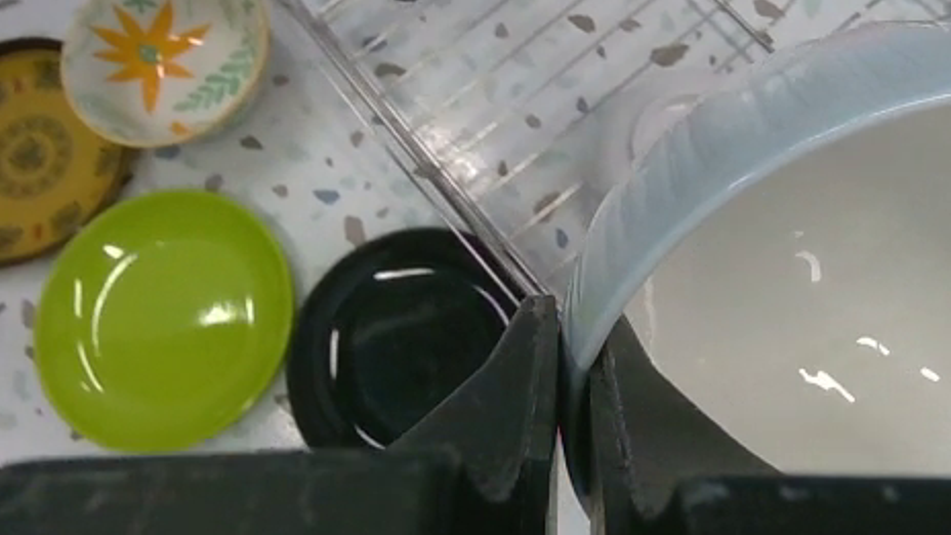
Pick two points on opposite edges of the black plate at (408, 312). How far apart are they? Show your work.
True span ≈ 13.1 cm
Opposite edges: (293, 417), (474, 257)
Span in the image = √((474 − 293)² + (417 − 257)²) = 242 px
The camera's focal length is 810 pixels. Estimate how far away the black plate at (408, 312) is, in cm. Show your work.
Distance from the camera = focal length × true span / span in the image = 810 × 13.1 / 242 = 43.8 cm
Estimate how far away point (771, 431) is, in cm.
17.0
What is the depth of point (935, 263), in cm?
16.6
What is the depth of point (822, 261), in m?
0.169
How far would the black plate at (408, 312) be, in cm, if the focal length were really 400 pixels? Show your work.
Distance from the camera = focal length × true span / span in the image = 400 × 13.1 / 242 = 21.7 cm
